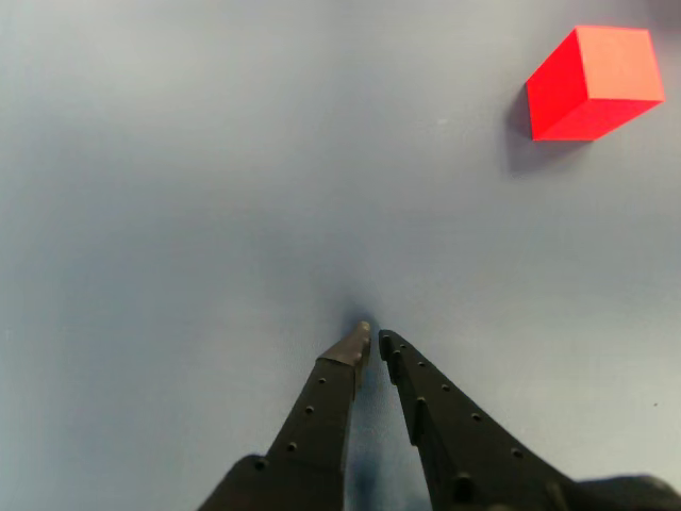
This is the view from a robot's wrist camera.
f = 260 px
**What is the distance between the camera and the red cube at 593,83? Roughly is fine. Reply in plain English.**
It's 11 centimetres away.

**Guess how far the point at 205,342 is from the lens. Roughly is fine. Reply in plain English.**
It's roughly 14 centimetres from the lens.

**What's the 3D distance the point at 150,209 to the red cube at 593,83? Roughly is fine. Reply in plain English.**
Approximately 22 centimetres.

**How far into the scene is the point at 365,115, counting from the camera? Roughly is fine. Reply in plain English.**
Maybe 15 centimetres.

**Give me the depth of the point at 346,282. Roughly is fine. Reply in plain English.**
Looks like 14 centimetres.

**Where along the depth axis is the point at 153,184, counting from the camera? Roughly is fine. Reply in plain English.**
Roughly 15 centimetres from the viewpoint.

**What is the depth value of the point at 101,343? Roughly is fine. Reply in plain English.**
I'd estimate 15 centimetres.

**depth from camera for the point at 150,209
Roughly is fine. Reply in plain English.**
Close to 15 centimetres.

